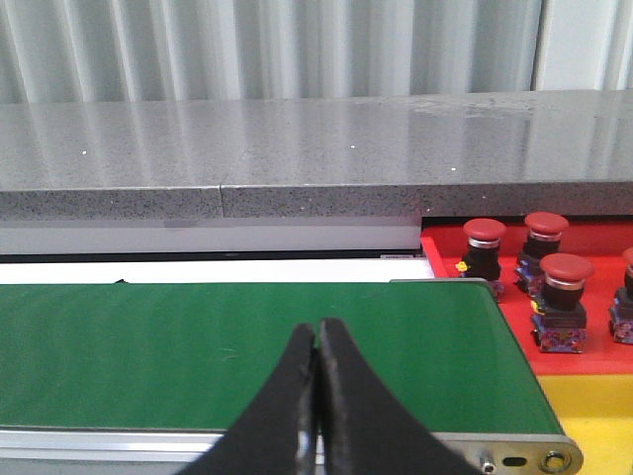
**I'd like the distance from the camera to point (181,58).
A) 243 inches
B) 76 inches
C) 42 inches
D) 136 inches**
C

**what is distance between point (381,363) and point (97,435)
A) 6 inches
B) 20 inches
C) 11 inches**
A

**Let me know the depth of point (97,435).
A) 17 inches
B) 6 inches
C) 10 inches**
C

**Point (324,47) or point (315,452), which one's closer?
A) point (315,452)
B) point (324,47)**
A

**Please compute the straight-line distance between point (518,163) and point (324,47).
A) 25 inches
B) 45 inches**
A

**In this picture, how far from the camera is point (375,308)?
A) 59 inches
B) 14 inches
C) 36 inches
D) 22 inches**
B

